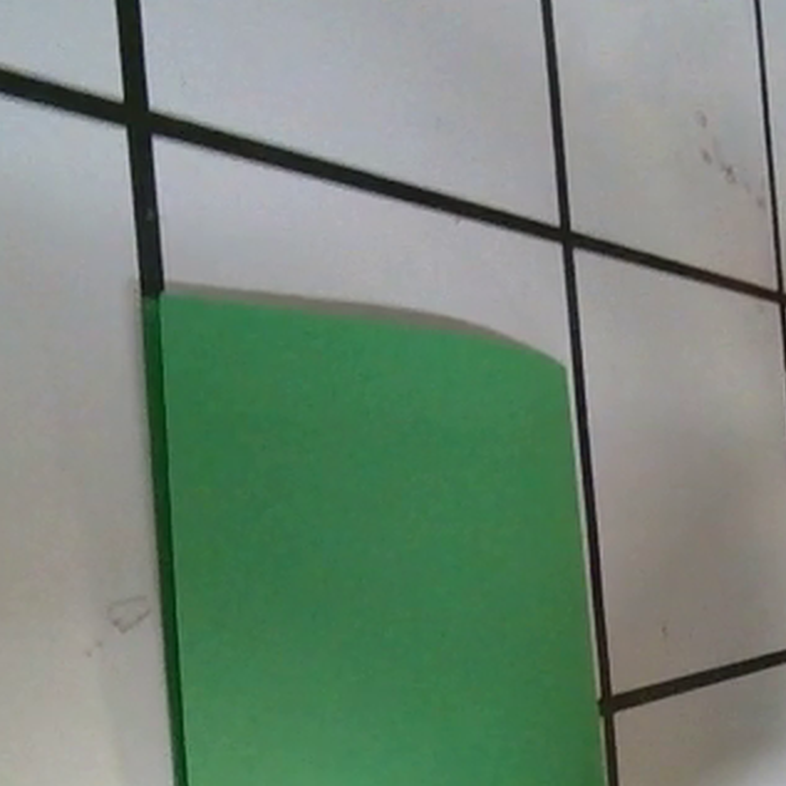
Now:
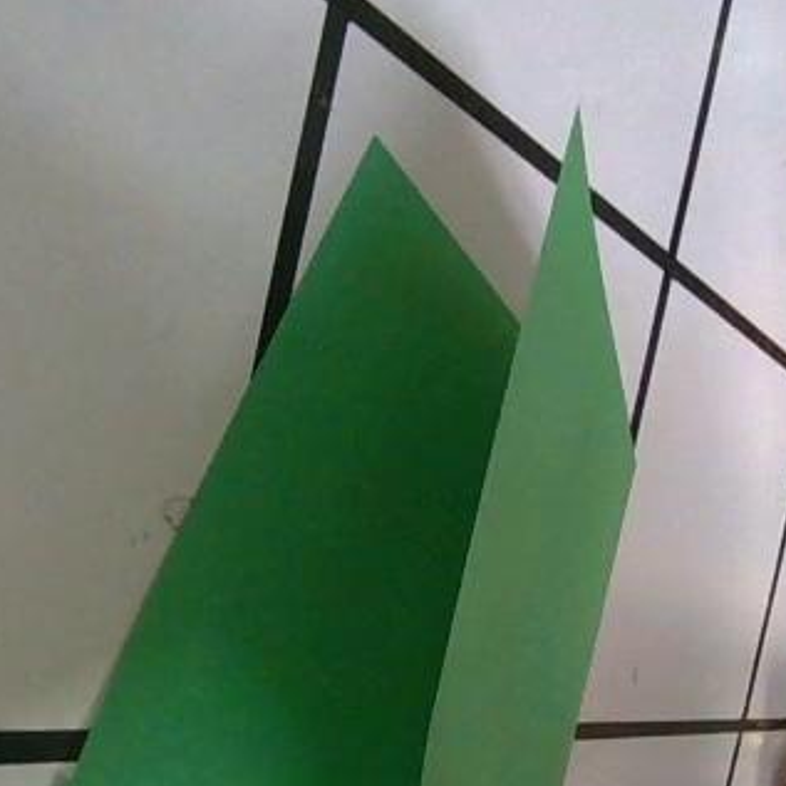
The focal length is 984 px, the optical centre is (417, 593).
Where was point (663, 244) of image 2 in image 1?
[551, 220]
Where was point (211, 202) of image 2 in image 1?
[69, 336]
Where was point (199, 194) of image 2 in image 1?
[55, 334]
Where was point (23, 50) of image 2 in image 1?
out of view
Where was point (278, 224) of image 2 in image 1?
[140, 334]
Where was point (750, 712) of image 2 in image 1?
out of view
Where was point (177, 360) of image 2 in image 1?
[80, 482]
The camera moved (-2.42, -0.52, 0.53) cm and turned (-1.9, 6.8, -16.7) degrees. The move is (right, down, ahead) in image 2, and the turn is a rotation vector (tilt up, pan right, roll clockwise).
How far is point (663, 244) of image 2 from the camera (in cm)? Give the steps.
In image 1: (551, 220)
Lens distortion: small
Without the rotation = (551, 220) rotated by (1.9, -6.8, 16.7) degrees = (542, 226)
Disparity in x = 542 - 663 = -121 px
Pixels from centre = 542 - 417 = 125 px
Depth = (focal length · move right - pixels from centre · move ahead) / disparity = (984 · (-2.42) - 125 · 0.53) / (-121) = (-2381.28 - 66.25) / (-121) = -2447.53 / (-121) = 20.2 cm
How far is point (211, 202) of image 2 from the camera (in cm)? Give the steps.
In image 1: (69, 336)
Lens distortion: small
Without the rotation = (69, 336) rotated by (1.9, -6.8, 16.7) degrees = (29, 176)
Disparity in x = 29 - 211 = -182 px
Pixels from centre = 29 - 417 = -388 px
Depth = (focal length · move right - pixels from centre · move ahead) / disparity = (984 · (-2.42) - (-388) · 0.53) / (-182) = (-2381.28 - (-205.64)) / (-182) = -2175.64 / (-182) = 12.0 cm
